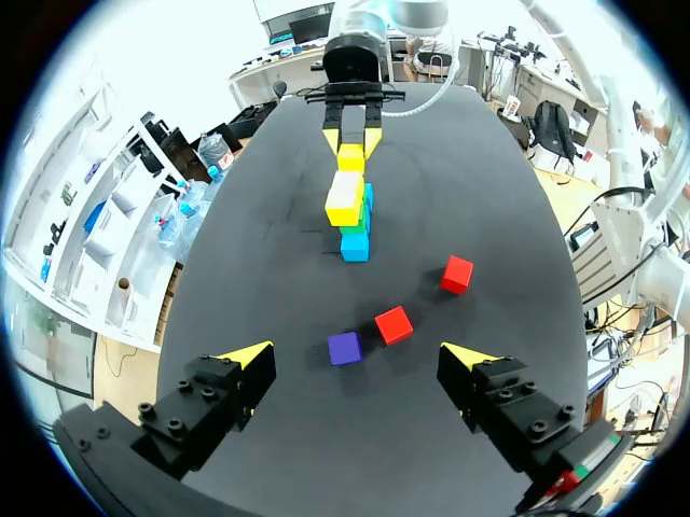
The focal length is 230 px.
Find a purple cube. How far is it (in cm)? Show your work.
Position in the image: (343, 348)
Edges: (341, 334), (348, 363)
Size in pixels = sqrt((348 - 341)^2 + (363 - 334)^2) = 30 px
Real size: about 3.0 cm
Distance from the camera = focal length * real size / size in pixels = 230 * 3.0 / 30 = 23.0 cm
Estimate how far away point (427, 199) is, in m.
0.327
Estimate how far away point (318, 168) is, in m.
0.399
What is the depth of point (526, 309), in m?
0.227
